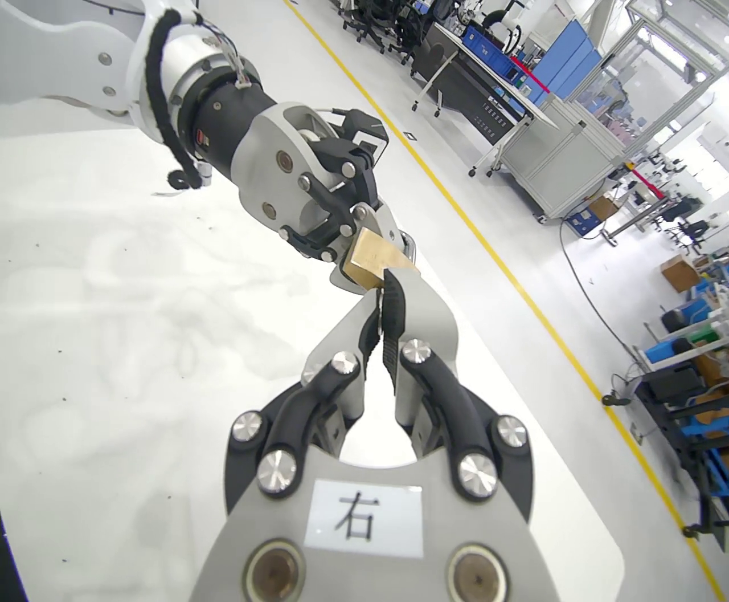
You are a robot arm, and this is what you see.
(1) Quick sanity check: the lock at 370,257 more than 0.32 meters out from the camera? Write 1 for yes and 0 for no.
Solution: 0
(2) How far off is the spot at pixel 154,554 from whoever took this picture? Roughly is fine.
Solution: 0.20 meters
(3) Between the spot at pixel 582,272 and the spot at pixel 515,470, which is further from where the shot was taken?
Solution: the spot at pixel 582,272
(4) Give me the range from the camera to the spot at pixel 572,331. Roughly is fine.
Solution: 2.03 meters
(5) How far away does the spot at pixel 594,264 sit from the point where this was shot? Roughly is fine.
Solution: 2.89 meters
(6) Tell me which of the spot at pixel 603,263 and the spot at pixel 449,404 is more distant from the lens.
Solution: the spot at pixel 603,263
